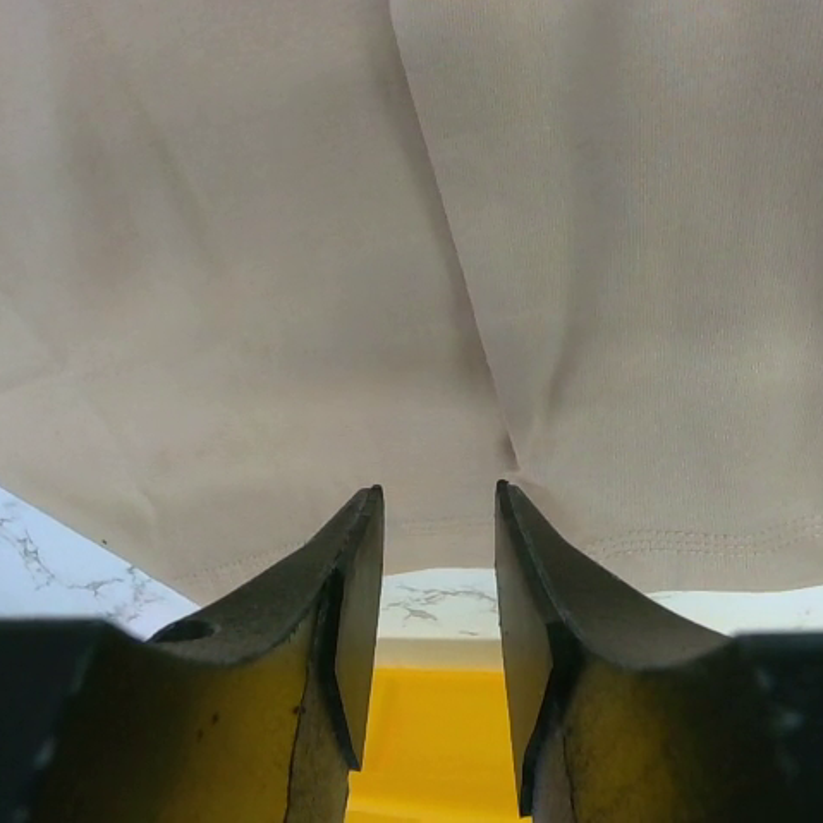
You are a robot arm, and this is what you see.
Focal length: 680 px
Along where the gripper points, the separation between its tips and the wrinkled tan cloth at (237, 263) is 66 millimeters.
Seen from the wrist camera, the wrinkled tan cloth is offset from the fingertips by 54 millimeters to the left.
